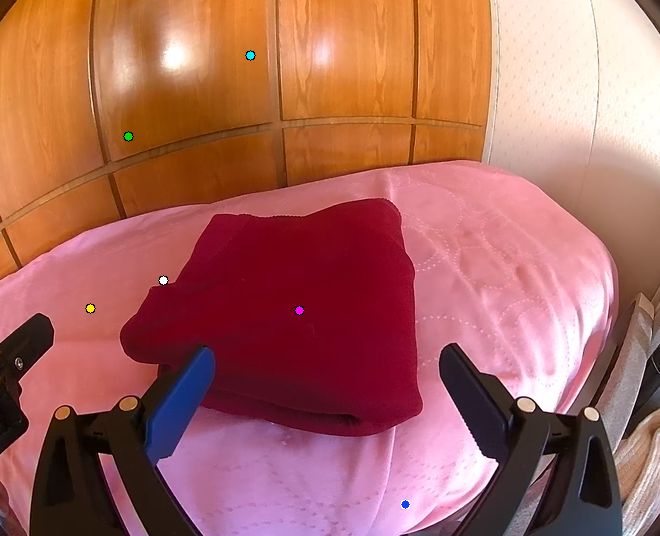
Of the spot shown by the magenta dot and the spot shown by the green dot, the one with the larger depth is the spot shown by the green dot.
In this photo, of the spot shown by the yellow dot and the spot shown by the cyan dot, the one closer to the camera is the spot shown by the yellow dot.
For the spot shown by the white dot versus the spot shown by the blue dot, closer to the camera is the spot shown by the blue dot.
